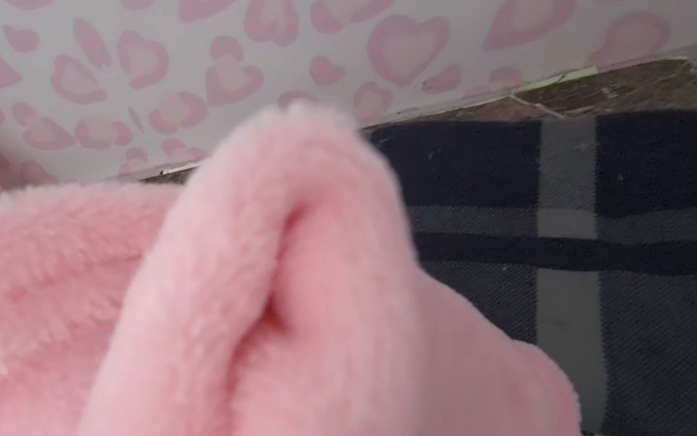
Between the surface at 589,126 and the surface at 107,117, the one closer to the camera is the surface at 589,126.
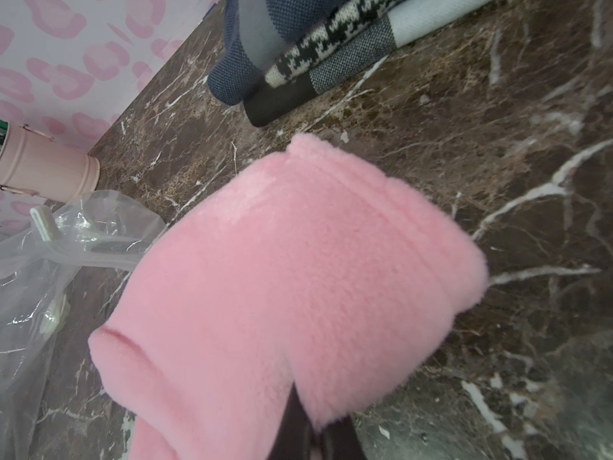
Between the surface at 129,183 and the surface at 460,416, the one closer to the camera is the surface at 460,416.
